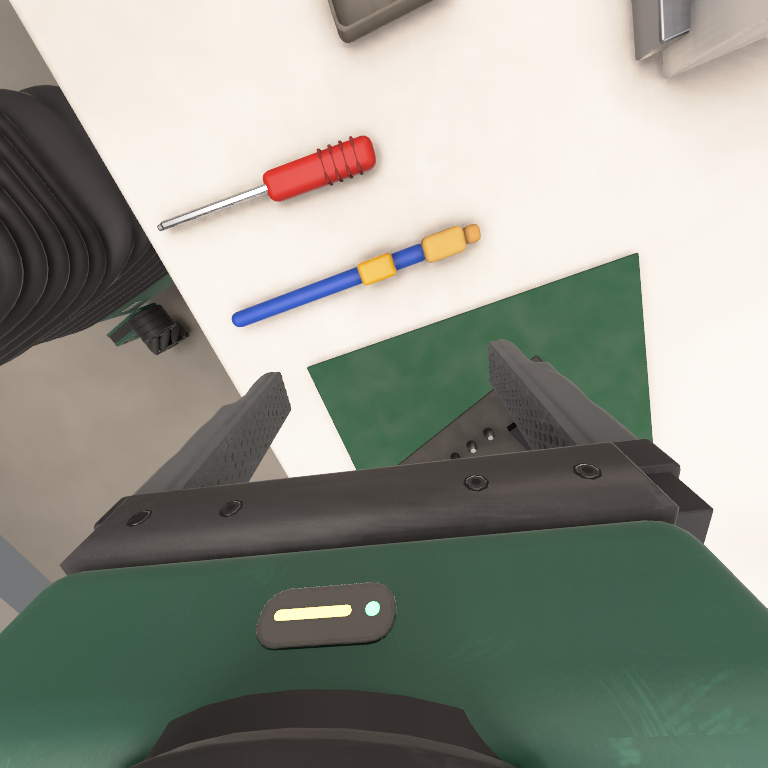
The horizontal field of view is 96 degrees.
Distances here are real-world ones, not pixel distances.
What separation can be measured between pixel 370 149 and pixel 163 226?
209 millimetres

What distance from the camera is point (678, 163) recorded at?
1.009 ft

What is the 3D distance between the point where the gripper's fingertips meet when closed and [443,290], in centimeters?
20.8

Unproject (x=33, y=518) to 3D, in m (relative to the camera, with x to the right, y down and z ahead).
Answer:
(-1.554, 0.596, 1.521)

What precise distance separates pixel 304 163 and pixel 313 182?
0.016 m

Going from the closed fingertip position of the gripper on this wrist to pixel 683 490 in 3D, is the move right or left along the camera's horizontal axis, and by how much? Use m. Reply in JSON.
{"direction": "right", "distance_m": 0.061}

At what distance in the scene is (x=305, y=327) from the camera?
0.382m

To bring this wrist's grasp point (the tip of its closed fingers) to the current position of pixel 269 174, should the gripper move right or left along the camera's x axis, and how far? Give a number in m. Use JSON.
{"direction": "left", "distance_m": 0.103}

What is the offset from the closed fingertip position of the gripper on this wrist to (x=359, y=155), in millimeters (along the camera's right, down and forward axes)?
(-22, -195, 112)

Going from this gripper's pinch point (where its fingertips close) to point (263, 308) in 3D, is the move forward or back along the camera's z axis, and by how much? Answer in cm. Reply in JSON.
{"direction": "forward", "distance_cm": 17.3}

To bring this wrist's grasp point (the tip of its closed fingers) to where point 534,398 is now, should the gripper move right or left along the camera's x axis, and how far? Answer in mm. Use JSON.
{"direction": "right", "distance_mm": 51}

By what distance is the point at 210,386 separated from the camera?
4.012 ft

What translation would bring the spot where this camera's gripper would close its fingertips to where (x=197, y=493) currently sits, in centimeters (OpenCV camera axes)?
(-4.3, 2.9, -10.8)

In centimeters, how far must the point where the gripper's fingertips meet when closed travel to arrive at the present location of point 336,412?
24.1

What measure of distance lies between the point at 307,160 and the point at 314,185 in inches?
0.77

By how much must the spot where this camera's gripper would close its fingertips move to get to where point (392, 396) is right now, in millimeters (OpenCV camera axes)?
(10, 18, 219)

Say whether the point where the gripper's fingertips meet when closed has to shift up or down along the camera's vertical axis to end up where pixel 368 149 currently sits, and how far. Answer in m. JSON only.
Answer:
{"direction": "up", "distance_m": 0.199}

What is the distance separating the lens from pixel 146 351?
1179 mm

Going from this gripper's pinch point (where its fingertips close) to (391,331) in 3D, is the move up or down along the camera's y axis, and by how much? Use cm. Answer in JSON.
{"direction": "up", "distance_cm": 5.4}

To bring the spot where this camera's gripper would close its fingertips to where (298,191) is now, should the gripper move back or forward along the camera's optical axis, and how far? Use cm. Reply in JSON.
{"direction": "forward", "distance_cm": 12.8}
